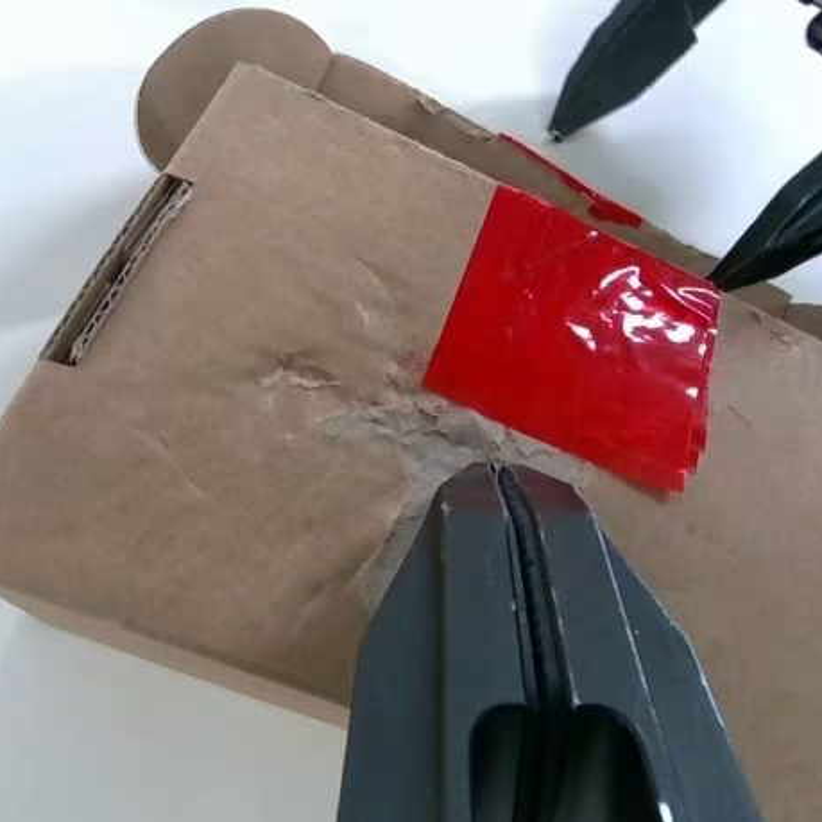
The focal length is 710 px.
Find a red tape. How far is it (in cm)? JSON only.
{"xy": [577, 332], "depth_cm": 12.1}
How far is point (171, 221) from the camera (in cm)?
11.0
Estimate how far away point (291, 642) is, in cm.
9.6
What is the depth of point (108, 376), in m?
0.096
